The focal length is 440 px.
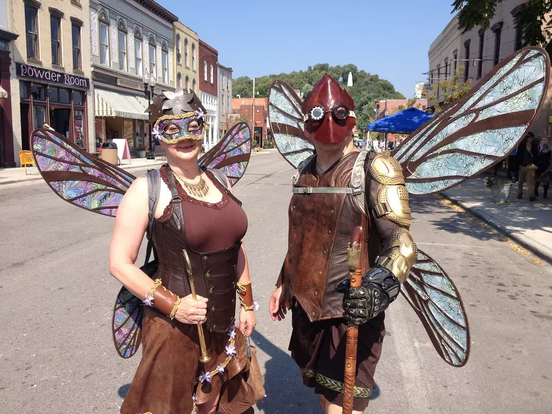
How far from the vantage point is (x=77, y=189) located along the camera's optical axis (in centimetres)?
240

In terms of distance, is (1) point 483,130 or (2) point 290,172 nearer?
(1) point 483,130

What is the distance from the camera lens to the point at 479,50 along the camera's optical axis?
22.0 m

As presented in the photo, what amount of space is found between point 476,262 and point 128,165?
61.7 feet

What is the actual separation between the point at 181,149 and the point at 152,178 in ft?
0.64

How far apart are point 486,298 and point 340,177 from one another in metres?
3.90

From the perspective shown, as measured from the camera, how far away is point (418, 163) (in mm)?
2277

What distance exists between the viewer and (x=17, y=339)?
3.86 m

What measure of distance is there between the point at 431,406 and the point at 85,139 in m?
24.2

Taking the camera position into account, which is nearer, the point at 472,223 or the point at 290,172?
the point at 472,223

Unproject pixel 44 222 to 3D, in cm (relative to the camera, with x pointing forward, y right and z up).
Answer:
(866, -458, -31)

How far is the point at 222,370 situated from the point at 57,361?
81.7 inches

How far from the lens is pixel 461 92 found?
18.7m

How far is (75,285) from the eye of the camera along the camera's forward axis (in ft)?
17.1

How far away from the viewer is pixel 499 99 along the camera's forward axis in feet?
6.56

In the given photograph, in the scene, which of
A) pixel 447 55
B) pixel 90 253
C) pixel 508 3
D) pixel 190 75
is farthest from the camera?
pixel 190 75

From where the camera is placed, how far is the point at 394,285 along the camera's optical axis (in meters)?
1.73

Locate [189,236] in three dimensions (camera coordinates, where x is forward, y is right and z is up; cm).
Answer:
(194, -38, -13)

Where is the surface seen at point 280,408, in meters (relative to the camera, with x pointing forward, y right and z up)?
(3.06, 0.03, -1.40)

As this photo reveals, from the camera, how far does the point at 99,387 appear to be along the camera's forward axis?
10.5ft

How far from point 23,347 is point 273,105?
2920mm

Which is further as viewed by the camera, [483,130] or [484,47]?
[484,47]

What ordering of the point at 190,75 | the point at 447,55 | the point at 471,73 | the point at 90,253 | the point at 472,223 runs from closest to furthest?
the point at 90,253
the point at 472,223
the point at 471,73
the point at 447,55
the point at 190,75
